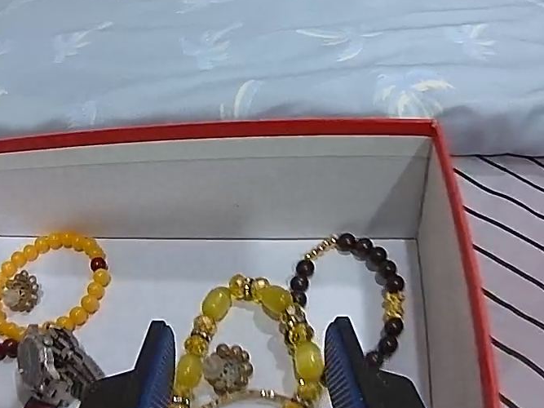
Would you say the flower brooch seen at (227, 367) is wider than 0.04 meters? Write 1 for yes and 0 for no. 0
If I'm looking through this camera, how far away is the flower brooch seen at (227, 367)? 18 centimeters.
